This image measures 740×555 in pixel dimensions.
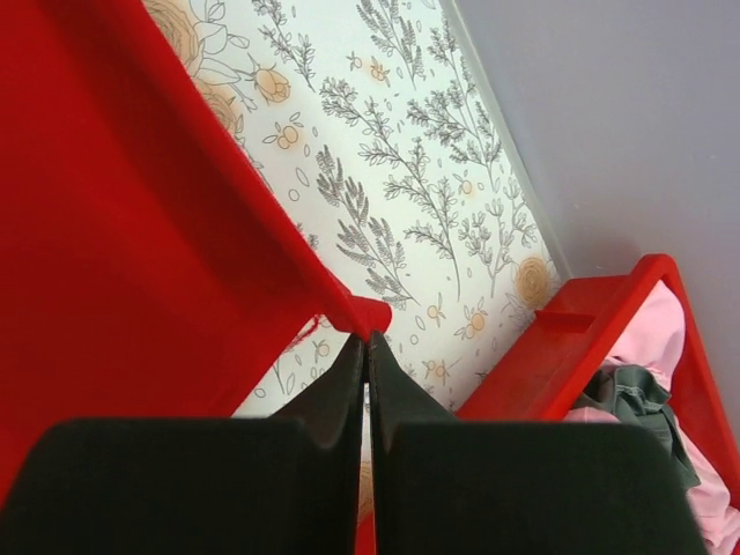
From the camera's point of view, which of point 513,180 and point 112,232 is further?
point 513,180

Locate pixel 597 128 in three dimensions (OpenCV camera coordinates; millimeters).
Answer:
(155, -105, 307)

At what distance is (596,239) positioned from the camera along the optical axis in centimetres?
36.2

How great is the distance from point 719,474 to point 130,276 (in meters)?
0.477

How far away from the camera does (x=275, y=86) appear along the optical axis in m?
0.235

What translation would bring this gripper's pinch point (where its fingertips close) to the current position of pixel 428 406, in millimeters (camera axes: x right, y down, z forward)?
(12, 4, -63)

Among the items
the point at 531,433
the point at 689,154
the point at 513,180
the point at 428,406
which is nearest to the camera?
the point at 531,433

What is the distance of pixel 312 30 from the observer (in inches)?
9.70

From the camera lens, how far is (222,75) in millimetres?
221

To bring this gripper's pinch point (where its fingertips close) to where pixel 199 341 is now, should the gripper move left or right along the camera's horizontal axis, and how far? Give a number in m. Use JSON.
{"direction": "left", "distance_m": 0.077}

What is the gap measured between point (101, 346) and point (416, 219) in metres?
0.185

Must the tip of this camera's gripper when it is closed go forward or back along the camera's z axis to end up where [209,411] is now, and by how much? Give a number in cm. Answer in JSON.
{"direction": "forward", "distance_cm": 6.4}

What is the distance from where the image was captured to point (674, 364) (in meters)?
0.337

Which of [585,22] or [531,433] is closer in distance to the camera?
[531,433]

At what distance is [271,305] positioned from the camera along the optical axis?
0.227 m

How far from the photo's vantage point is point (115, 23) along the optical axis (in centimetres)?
19.1

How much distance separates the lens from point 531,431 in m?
0.033

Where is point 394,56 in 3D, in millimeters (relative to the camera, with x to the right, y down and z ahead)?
(15, -138, 276)

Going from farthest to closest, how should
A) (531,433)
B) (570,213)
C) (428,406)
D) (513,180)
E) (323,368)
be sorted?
(570,213) > (513,180) > (323,368) > (428,406) > (531,433)

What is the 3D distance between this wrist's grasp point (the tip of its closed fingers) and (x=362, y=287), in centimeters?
11.7

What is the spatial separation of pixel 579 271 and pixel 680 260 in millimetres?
71

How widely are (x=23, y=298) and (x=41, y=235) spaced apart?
2.5 centimetres

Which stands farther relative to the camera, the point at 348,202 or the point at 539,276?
the point at 539,276

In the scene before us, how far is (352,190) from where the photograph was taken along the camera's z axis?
0.260m

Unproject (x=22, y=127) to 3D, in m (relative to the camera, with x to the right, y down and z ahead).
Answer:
(-0.134, -0.060, 0.173)

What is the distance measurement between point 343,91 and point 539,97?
15.3cm
